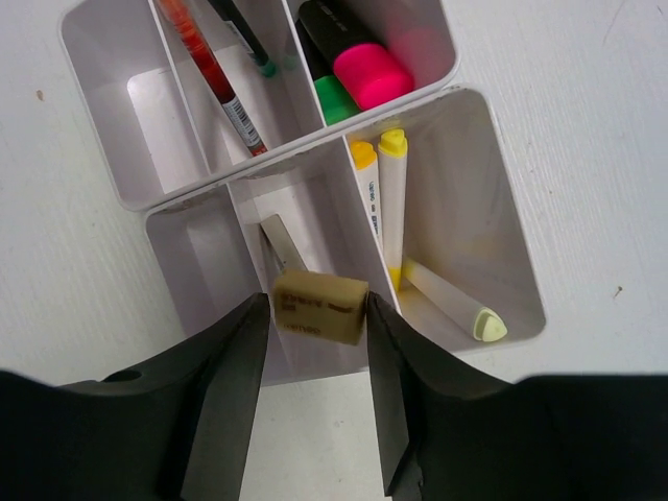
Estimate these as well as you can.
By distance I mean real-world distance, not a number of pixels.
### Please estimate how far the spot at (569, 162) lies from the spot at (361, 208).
around 8 inches

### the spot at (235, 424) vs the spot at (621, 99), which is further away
the spot at (621, 99)

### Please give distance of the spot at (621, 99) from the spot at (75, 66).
around 13 inches

